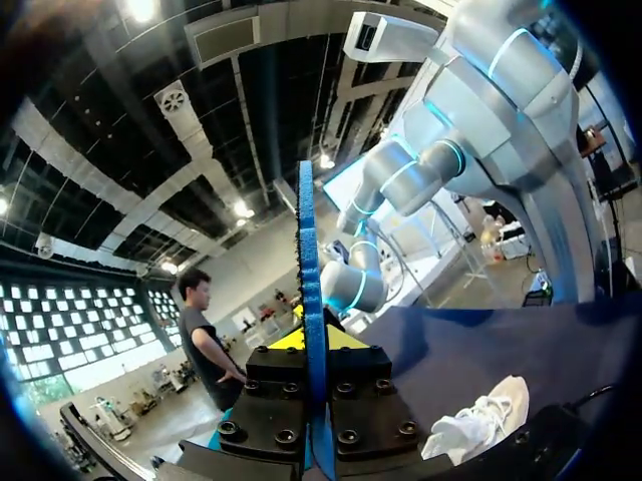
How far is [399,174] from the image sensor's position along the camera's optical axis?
434 mm

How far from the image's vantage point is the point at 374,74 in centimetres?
414.6

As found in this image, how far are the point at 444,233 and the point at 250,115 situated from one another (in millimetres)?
4749

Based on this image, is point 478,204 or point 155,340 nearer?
point 478,204

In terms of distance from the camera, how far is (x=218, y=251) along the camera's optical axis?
7.337 m

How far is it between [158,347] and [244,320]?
3.785 m

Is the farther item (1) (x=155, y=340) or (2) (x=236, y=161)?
(1) (x=155, y=340)

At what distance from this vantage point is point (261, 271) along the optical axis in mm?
7295

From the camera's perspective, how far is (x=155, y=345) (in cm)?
554.1

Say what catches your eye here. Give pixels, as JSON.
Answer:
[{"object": "insole", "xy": [306, 302]}]

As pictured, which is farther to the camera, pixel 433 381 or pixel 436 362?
pixel 436 362

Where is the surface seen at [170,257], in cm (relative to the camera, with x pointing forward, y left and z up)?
(668.9, 569.1, -43.8)

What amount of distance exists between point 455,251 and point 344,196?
2.051 meters

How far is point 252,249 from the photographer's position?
7478mm

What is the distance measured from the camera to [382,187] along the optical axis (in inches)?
18.43

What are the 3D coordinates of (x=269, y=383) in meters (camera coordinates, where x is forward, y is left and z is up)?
(0.069, 0.019, -0.054)

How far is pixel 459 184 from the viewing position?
0.560 metres

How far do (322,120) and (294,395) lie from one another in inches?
245.84
